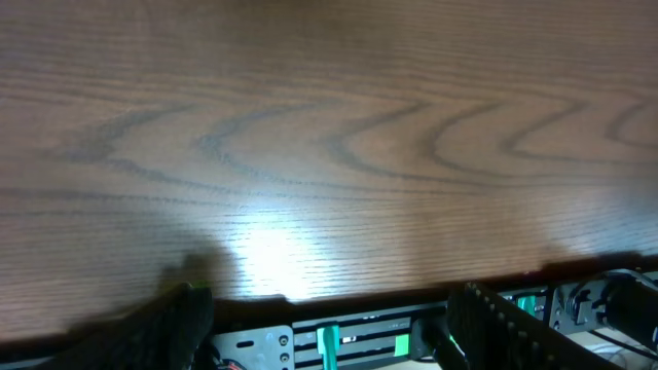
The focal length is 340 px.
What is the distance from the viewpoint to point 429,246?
0.364 m

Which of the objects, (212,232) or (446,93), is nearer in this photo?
(212,232)

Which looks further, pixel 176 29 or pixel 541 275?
pixel 541 275

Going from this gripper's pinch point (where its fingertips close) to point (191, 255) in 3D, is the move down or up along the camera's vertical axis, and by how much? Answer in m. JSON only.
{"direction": "down", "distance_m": 0.031}

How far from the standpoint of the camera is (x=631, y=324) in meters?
0.377

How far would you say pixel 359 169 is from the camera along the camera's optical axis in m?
0.327

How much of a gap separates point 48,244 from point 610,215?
604 millimetres

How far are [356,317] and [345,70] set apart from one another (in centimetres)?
24.2

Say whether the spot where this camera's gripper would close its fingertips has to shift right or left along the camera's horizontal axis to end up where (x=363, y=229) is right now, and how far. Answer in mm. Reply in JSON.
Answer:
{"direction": "right", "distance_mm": 34}

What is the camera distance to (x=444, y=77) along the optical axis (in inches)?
12.84

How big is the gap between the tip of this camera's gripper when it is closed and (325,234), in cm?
23.9

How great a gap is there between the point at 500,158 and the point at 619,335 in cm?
33.7

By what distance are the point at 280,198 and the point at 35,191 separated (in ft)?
0.649

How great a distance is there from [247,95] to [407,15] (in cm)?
16.4

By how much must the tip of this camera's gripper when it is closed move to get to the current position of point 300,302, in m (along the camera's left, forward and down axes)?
(0.031, 0.249, 0.087)

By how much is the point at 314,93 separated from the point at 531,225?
295 millimetres

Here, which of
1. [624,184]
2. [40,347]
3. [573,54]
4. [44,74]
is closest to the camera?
[44,74]

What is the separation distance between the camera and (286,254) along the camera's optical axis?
329 millimetres

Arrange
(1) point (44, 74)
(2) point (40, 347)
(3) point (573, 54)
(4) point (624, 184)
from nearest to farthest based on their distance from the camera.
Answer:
(1) point (44, 74) < (2) point (40, 347) < (3) point (573, 54) < (4) point (624, 184)

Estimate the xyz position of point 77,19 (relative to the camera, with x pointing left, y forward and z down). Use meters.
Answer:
(0.192, 0.250, -0.126)

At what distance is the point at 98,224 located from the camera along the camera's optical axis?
0.932ft

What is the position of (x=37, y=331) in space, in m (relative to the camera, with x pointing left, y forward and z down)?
(0.259, 0.292, 0.129)

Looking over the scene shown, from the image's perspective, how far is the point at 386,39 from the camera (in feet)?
1.002

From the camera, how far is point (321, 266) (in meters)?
0.340

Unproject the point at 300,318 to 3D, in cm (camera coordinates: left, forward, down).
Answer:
(3.1, 33.6, 13.3)

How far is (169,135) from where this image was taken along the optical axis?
0.282 m
